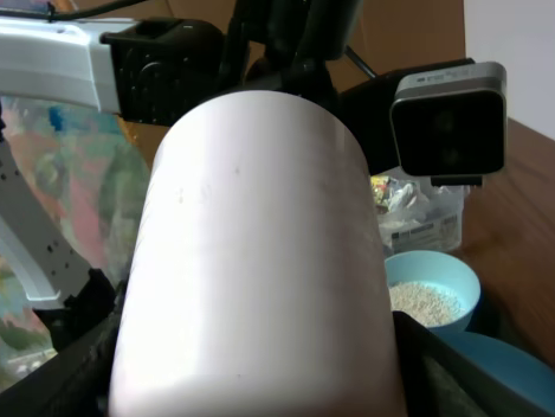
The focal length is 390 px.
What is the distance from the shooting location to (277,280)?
7.5cm

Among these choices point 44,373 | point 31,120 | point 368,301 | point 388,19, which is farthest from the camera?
point 31,120

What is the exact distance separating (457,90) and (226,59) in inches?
5.45

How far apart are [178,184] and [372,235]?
5.0cm

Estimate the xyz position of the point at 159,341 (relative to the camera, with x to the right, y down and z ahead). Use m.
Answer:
(-0.022, 0.025, 0.070)

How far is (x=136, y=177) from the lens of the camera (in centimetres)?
102.8

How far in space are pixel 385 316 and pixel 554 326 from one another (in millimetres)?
443

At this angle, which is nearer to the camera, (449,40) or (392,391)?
(392,391)

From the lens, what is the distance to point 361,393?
2.71 inches

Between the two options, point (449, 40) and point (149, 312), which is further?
point (449, 40)

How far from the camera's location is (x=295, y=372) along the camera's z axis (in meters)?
0.07

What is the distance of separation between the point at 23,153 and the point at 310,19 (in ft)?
3.31

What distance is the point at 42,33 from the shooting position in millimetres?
235

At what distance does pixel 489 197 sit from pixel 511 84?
280 millimetres

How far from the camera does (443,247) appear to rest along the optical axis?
1.798ft

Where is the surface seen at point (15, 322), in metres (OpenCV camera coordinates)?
(-0.927, 0.406, 1.283)

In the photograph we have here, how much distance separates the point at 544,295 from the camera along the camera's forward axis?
456mm

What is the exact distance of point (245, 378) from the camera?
2.55 inches

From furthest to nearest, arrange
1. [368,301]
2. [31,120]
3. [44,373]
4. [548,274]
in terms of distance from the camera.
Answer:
[31,120], [548,274], [368,301], [44,373]

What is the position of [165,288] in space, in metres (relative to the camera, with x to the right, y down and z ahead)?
(-0.023, 0.016, 0.077)

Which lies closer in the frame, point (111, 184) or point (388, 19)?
point (388, 19)

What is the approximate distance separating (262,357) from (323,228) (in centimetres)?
3.1

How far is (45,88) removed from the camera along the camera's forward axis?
0.26m
